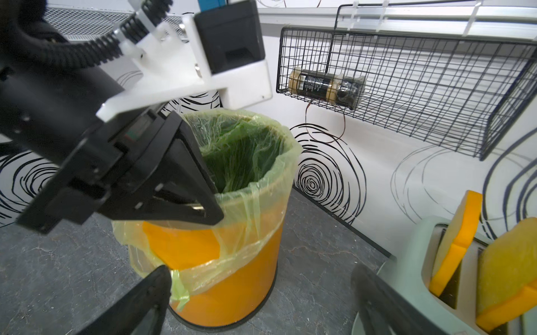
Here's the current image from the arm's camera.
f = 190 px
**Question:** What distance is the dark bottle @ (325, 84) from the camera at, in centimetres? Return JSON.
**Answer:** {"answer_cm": 26.7}

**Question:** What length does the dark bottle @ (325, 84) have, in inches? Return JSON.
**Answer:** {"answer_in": 4.3}

